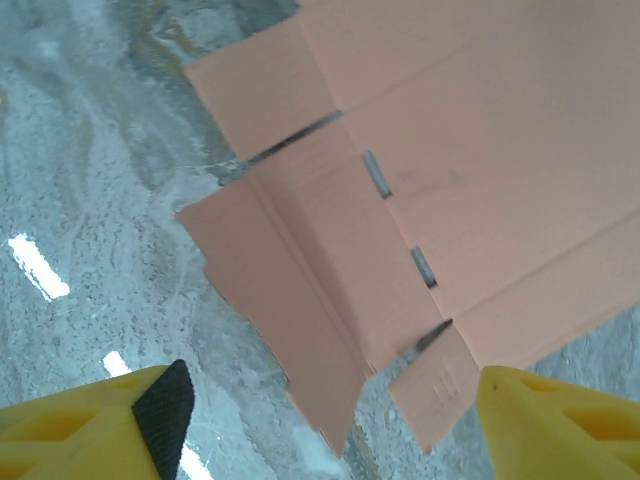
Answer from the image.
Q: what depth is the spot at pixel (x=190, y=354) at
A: It's roughly 16.7 cm from the lens.
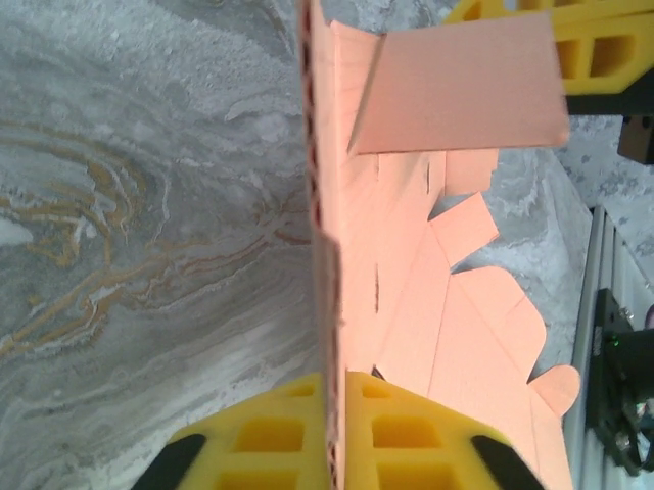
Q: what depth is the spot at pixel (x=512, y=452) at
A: It's roughly 5.8 cm from the lens.
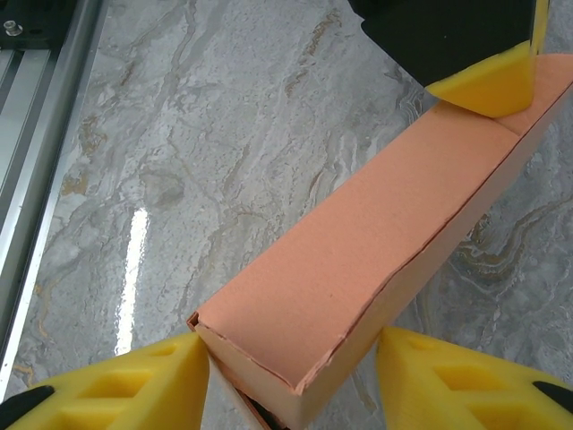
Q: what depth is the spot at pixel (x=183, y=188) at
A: It's roughly 24.7 cm from the lens.
